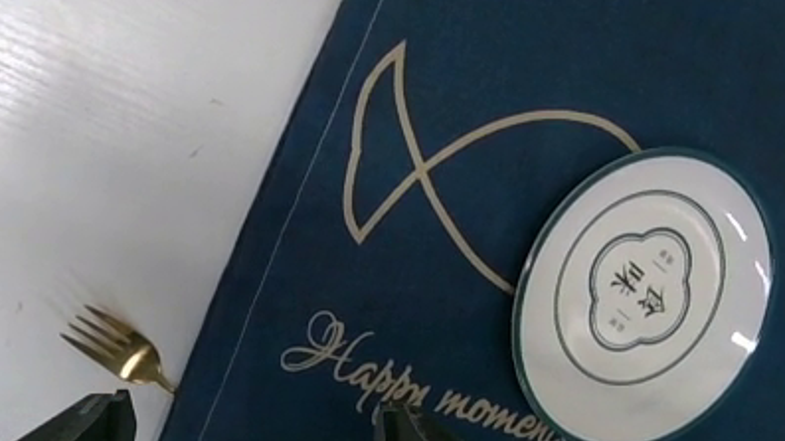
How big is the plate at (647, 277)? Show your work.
Physical span ≈ 17.9 cm
Edges: (556, 429), (728, 171)
Apparent span = √((728 - 556)² + (429 - 171)²) = 310 px
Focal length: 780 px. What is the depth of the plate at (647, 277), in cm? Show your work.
Depth = focal length × physical span / apparent span = 780 × 17.9 / 310 = 45.0 cm
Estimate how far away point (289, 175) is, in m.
0.384
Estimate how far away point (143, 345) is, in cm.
38.9
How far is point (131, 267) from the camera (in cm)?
37.8
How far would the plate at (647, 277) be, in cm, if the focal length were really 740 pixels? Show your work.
Depth = focal length × physical span / apparent span = 740 × 17.9 / 310 = 42.7 cm
